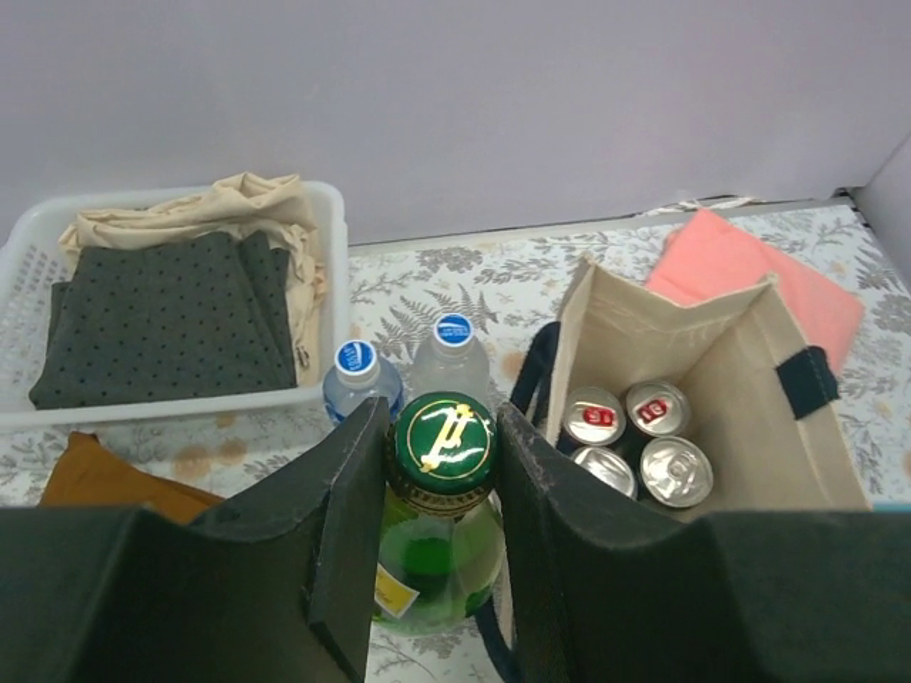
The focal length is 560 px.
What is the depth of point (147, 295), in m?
0.59
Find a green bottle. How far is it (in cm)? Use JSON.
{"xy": [441, 532], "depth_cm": 14.6}
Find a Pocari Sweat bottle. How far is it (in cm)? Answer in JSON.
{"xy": [362, 376], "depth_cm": 38.8}
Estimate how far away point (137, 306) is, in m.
0.58
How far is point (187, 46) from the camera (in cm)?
48.0
